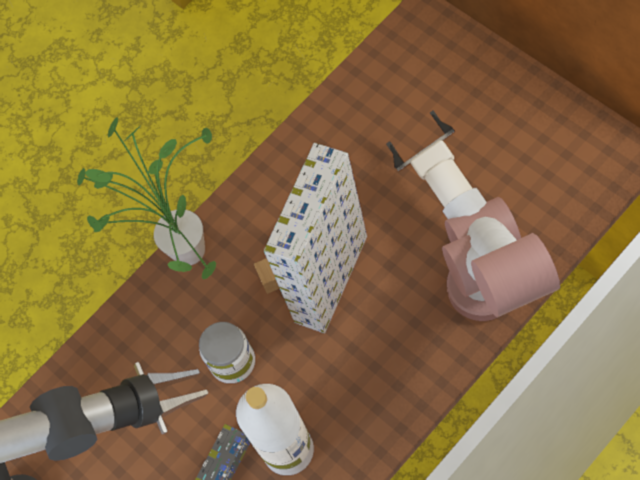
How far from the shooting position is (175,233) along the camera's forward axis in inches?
85.55

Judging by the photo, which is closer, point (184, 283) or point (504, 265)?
point (504, 265)

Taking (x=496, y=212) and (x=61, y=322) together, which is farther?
(x=61, y=322)

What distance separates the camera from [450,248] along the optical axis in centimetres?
199.2

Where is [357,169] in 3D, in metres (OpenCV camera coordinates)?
(0.070, -0.132, 2.269)

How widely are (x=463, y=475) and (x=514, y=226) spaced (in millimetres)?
585

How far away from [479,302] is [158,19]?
5.507ft

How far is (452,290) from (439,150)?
24.4 centimetres

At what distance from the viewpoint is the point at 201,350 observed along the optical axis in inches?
80.67

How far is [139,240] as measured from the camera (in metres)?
3.136

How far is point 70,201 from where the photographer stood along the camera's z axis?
3211 millimetres

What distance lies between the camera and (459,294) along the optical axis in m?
2.103

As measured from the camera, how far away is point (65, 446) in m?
1.809

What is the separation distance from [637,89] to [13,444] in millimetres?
1208

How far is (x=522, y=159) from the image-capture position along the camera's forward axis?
2233mm

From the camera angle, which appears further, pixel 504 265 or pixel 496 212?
pixel 496 212

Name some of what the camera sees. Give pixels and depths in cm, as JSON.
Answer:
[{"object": "jar", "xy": [226, 352], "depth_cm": 204.2}, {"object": "box", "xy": [317, 238], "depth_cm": 191.0}]

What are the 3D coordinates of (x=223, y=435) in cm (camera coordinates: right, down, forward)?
(-16.3, 33.1, 205.1)
